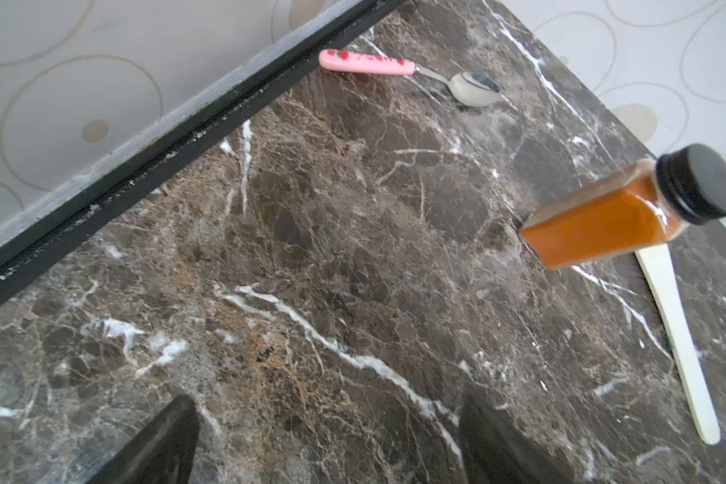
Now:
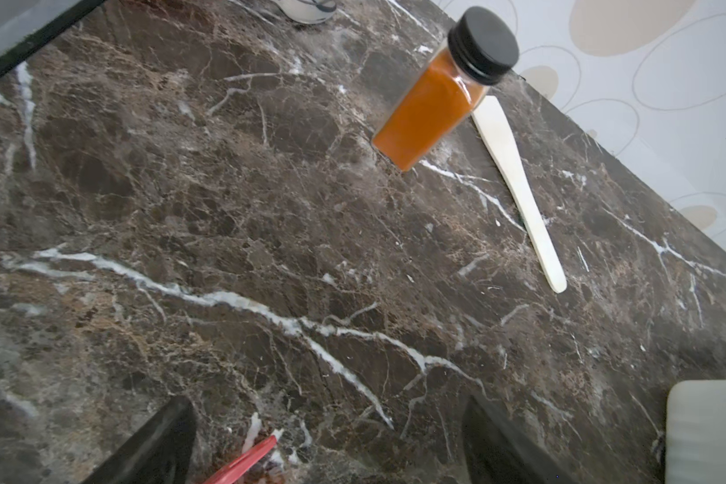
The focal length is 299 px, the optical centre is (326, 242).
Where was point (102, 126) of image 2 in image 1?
[296, 182]
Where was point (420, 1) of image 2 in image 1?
[578, 90]
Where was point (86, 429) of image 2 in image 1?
[253, 458]
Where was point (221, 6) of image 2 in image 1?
[398, 82]
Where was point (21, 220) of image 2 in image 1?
[230, 256]
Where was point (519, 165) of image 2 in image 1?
[673, 283]
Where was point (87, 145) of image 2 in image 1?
[283, 198]
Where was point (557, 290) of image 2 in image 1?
[707, 440]
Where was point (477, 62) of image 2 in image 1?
[691, 201]
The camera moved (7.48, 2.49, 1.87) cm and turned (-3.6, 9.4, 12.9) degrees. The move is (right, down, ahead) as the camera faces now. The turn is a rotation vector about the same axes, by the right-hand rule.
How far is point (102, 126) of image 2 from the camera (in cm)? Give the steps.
In image 1: (296, 182)
Lens distortion: small
Corrected for the turn = (296, 182) rotated by (3.6, -9.4, -12.9) degrees = (229, 174)
Shift in x = 229 − 102 = 127 px
Pixels from centre = 229 − 326 = -97 px
Depth = (focal length × move right − pixels from centre × move ahead) / shift = (299 × 7.48 − (-97) × 1.87) / 127 = (2236.52 − (-181.39)) / 127 = 2417.91 / 127 = 19.0 cm
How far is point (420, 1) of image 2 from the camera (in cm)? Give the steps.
In image 1: (578, 90)
Lens distortion: small, but non-square pixels can throw off triangulation
Depth by eye ≈ 35.4 cm
